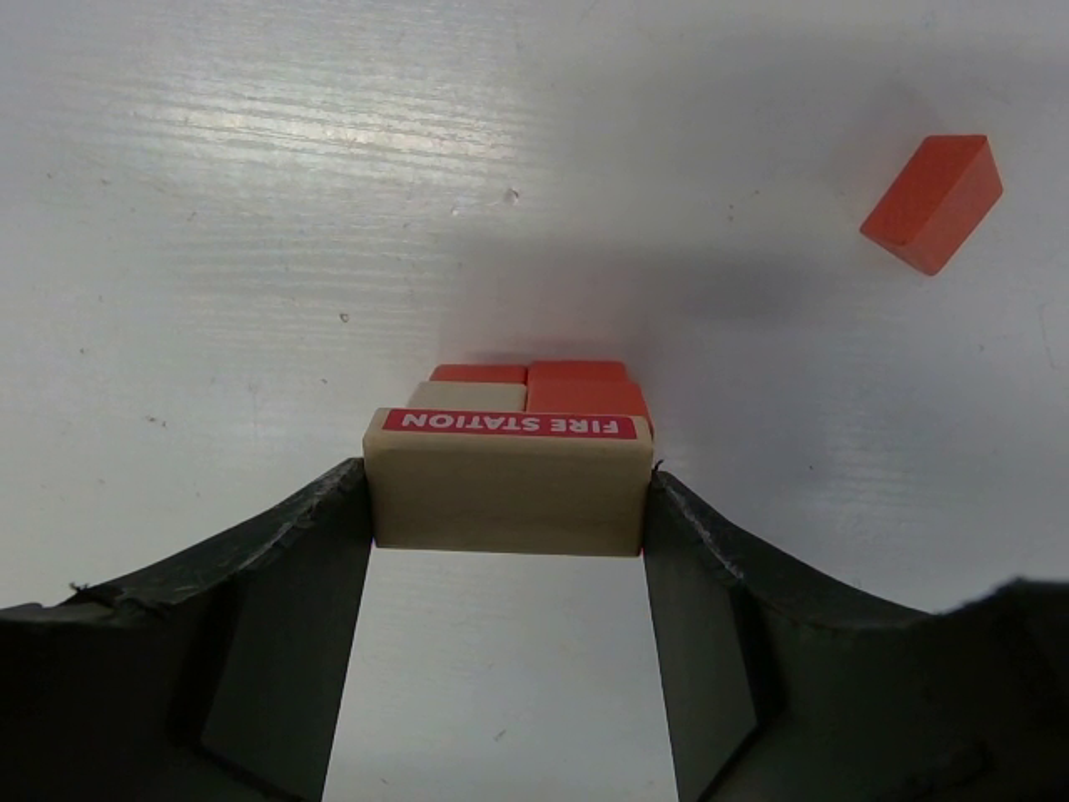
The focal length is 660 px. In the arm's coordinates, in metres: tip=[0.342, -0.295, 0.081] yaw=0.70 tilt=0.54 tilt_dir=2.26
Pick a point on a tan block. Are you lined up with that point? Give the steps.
Tan block: at (525, 483)
Going straight down, the gripper lands at: (507, 480)
Offset right in the picture ≈ 0.004 m
Offset up in the picture ≈ 0.005 m
Picture right, in the arm's axes = (cos(yaw), sin(yaw)) = (cos(0.70), sin(0.70)) = (0.765, 0.644)
Picture up, in the arm's axes = (-sin(yaw), cos(yaw)) = (-0.644, 0.765)
Move = offset right × picture right + offset up × picture up = 0.004 × (0.765, 0.644) + 0.005 × (-0.644, 0.765) = (0.000, 0.006) m
New position = tip + move = (0.342, -0.295) + (0.000, 0.006) = (0.342, -0.289) m
Distance to move = √(0.000² + 0.006²) = 0.006 m
Lined up (within 0.02 m)? 0.006 < 0.02, so yes
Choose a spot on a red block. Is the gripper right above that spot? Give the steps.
Red block: at (937, 201)
Going straight down, the gripper lands at: (507, 480)
Offset right in the picture ≈ 0.104 m
Offset up in the picture ≈ 0.060 m
Picture right, in the arm's axes = (cos(yaw), sin(yaw)) = (cos(0.70), sin(0.70)) = (0.765, 0.644)
Picture up, in the arm's axes = (-sin(yaw), cos(yaw)) = (-0.644, 0.765)
Move = offset right × picture right + offset up × picture up = 0.104 × (0.765, 0.644) + 0.060 × (-0.644, 0.765) = (0.041, 0.113) m
New position = tip + move = (0.342, -0.295) + (0.041, 0.113) = (0.383, -0.182) m
Distance to move = √(0.041² + 0.113²) = 0.120 m
Lined up (within 0.02 m)? 0.120 ≥ 0.02, so no
